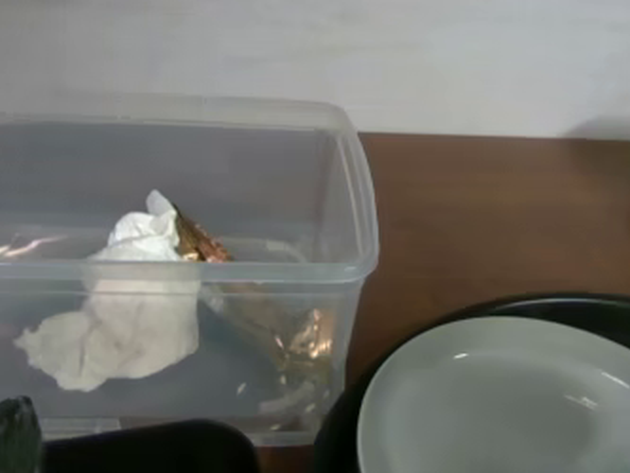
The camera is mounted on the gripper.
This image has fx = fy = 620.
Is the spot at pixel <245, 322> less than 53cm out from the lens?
Yep.
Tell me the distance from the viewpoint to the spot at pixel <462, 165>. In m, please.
Depth: 0.585m.
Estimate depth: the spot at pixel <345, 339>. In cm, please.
About 27.4cm from the camera.
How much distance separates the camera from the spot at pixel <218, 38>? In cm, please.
The spot at pixel <218, 38> sits about 56.8cm away.
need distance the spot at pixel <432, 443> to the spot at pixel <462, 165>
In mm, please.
It comes to 343mm.
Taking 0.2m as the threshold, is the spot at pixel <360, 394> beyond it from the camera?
Yep.
